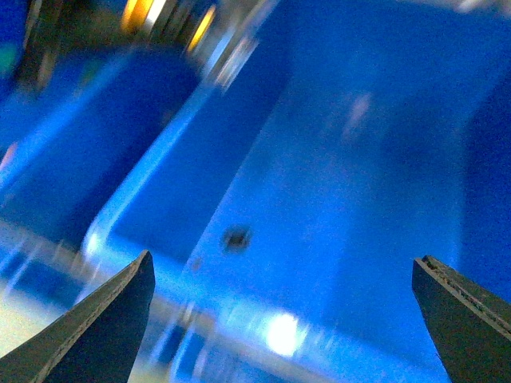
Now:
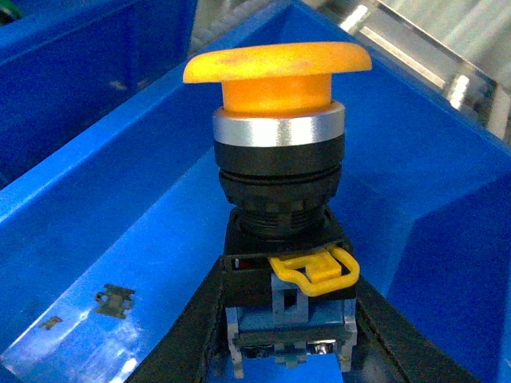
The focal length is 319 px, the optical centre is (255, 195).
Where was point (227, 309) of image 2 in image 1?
on the gripper
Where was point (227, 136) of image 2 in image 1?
moved
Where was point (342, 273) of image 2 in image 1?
on the gripper
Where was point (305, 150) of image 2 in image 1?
moved
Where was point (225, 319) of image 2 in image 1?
on the gripper
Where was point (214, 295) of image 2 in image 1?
on the gripper
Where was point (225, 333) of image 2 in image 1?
on the gripper
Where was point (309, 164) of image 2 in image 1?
moved
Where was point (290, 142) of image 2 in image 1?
out of view
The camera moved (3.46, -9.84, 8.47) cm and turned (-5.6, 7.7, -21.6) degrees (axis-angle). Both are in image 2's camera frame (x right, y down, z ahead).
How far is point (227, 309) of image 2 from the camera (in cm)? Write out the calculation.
Same point in image 1: it moves with the camera, so can't triangulate
Depth: about 7.3 cm
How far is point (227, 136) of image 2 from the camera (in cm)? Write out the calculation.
Same point in image 1: it moved, so can't triangulate
Depth: about 6.8 cm
